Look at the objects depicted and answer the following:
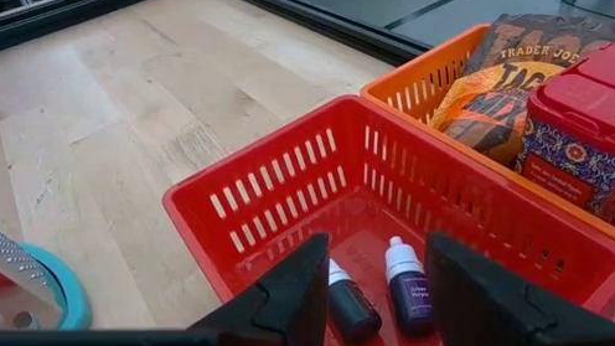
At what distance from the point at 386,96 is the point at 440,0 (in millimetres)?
2611

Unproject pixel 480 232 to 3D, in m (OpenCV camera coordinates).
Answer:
(0.077, 0.027, 0.173)

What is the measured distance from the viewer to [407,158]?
19.5 centimetres

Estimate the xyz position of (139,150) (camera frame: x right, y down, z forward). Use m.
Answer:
(-0.128, -0.017, 0.318)

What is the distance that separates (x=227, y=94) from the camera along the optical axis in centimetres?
35.8

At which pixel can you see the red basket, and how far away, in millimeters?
(311,190), 230 millimeters

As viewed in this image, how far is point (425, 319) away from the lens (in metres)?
0.159

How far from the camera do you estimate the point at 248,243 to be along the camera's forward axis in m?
0.212

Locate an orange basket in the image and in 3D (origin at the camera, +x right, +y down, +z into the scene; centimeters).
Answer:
[459, 67], at (9.7, -6.7, 25.0)

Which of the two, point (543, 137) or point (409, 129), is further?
point (409, 129)

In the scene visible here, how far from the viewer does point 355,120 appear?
21.6 cm

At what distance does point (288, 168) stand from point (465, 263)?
0.526 ft

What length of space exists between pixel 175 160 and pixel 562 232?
25.0 cm

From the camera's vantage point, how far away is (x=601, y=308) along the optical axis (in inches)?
4.40

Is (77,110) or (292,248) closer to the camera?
(292,248)

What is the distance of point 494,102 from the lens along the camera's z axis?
0.699ft

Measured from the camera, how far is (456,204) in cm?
17.8

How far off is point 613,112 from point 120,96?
386 millimetres

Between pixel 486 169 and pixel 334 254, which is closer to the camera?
pixel 486 169
